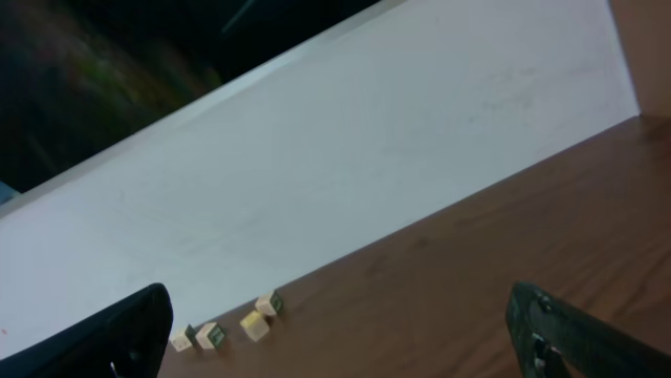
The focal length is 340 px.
Prompt: Point (x=67, y=245): more than 100 cm from the lens or not?
Response: No.

Prompt: Estimate depth: point (x=18, y=320). Report lengths in cm. A rough figure will do. Answer in a sentence.
Response: It's roughly 67 cm from the lens.

Prompt: Does point (x=94, y=129) fall at a range of less than 150 cm from the camera?
Response: Yes.

Prompt: is the camera less than 40 cm away from point (x=379, y=49)
Response: No.

Prompt: Along the viewing direction, how far away is point (x=599, y=138) (cm)? A rough figure will do. Tell me briefly.
Response: Close to 62 cm.

